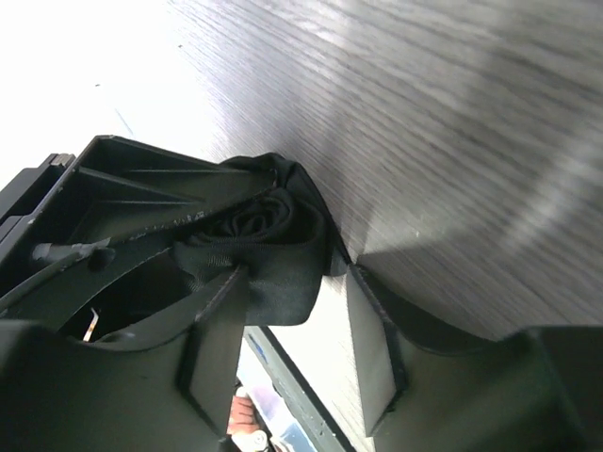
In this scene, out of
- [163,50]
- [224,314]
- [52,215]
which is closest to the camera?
[224,314]

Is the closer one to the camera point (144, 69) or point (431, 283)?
point (431, 283)

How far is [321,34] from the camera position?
106mm

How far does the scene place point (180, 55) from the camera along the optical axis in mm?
219

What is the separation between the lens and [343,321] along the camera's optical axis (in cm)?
18.8

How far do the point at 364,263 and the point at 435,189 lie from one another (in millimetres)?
55

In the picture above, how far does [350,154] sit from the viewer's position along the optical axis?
12.0 centimetres

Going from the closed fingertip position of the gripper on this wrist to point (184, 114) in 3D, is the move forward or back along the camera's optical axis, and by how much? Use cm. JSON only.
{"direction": "forward", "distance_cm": 12.1}

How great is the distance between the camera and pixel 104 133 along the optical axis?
0.781m

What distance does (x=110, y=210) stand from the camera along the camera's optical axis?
0.143 m

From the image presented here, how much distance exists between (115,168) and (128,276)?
0.051 meters

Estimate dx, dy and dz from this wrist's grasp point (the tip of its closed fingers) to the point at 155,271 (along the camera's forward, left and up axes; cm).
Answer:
(2.6, 6.7, -0.4)

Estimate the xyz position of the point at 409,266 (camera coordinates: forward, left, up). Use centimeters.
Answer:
(12.0, -3.5, -1.3)

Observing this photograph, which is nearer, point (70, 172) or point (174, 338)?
point (174, 338)

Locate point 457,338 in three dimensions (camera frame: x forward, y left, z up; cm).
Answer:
(7.3, -3.1, -2.2)

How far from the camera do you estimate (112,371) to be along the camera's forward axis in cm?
4.8

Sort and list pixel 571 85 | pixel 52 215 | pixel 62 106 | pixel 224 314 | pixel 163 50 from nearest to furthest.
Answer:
pixel 571 85
pixel 224 314
pixel 52 215
pixel 163 50
pixel 62 106

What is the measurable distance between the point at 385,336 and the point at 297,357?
245mm

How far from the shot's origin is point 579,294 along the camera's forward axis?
0.245 feet

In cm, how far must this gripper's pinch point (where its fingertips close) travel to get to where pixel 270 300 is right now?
1.8

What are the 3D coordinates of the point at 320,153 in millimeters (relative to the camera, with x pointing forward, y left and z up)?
(135, -7, 26)

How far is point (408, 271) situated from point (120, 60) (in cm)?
41.0

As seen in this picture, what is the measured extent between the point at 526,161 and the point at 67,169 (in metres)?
0.152

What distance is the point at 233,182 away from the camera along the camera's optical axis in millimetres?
155

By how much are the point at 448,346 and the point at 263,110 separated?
124 mm

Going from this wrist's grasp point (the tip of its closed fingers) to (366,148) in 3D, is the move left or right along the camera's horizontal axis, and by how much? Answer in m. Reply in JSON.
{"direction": "right", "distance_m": 0.022}

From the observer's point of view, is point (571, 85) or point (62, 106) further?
point (62, 106)
